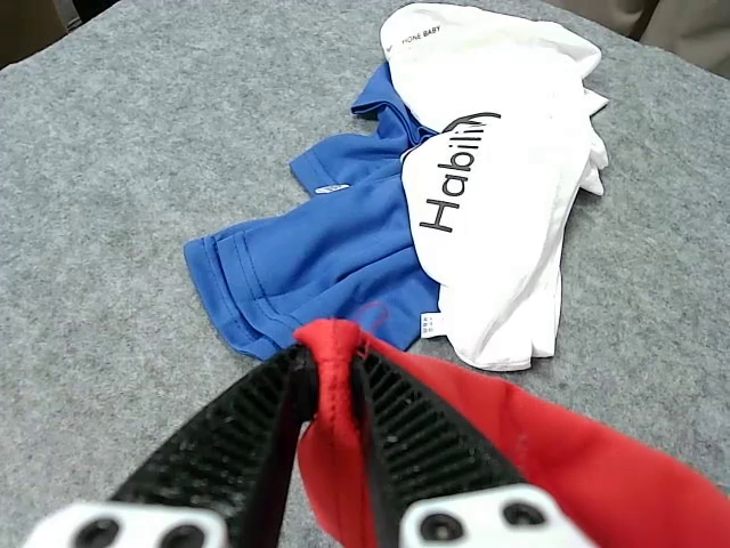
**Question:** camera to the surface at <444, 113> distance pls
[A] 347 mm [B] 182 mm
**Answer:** A

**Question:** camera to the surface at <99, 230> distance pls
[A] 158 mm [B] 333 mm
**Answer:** B

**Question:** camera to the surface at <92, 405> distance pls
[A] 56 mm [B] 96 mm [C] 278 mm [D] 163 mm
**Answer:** C

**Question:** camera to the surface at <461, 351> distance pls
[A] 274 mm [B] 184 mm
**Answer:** A

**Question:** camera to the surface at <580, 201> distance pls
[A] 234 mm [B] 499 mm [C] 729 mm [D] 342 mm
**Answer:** D

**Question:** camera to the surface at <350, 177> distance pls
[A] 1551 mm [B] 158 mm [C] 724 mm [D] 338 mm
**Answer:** D

